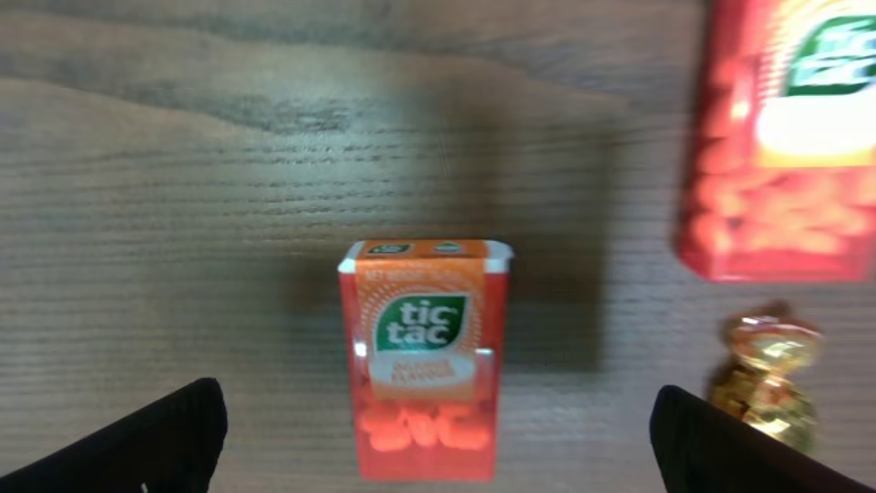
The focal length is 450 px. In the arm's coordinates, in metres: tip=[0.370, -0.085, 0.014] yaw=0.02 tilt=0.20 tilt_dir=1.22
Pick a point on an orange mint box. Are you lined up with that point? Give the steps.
Orange mint box: pixel (426, 359)
Where the gripper would land: (429, 385)
Error right in the picture: about -0.001 m
Error up in the picture: about 0.007 m
Picture right, in the arm's axes = (cos(yaw), sin(yaw)) = (cos(0.02), sin(0.02)) = (1.000, 0.020)
Picture up, in the arm's axes = (-sin(yaw), cos(yaw)) = (-0.020, 1.000)
Move = error right * picture right + error up * picture up = -0.001 * (1.000, 0.020) + 0.007 * (-0.020, 1.000) = (-0.001, 0.007) m
Goal = tip + move = (0.370, -0.085) + (-0.001, 0.007) = (0.369, -0.078) m
Distance to move = sqrt((-0.001)^2 + 0.007^2) = 0.007 m
Lined up (within 0.02 m)? 0.007 < 0.02, so yes
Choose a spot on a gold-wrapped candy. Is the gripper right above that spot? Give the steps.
Gold-wrapped candy: pixel (774, 390)
Where the gripper would land: (429, 385)
Error right in the picture: about 0.091 m
Error up in the picture: about -0.008 m
Picture right, in the arm's axes = (cos(yaw), sin(yaw)) = (cos(0.02), sin(0.02)) = (1.000, 0.020)
Picture up, in the arm's axes = (-sin(yaw), cos(yaw)) = (-0.020, 1.000)
Move = error right * picture right + error up * picture up = 0.091 * (1.000, 0.020) + (-0.008) * (-0.020, 1.000) = (0.091, -0.006) m
Goal = tip + move = (0.370, -0.085) + (0.091, -0.006) = (0.461, -0.091) m
Distance to move = sqrt(0.091^2 + (-0.006)^2) = 0.091 m
Lined up (within 0.02 m)? 0.091 >= 0.02, so no
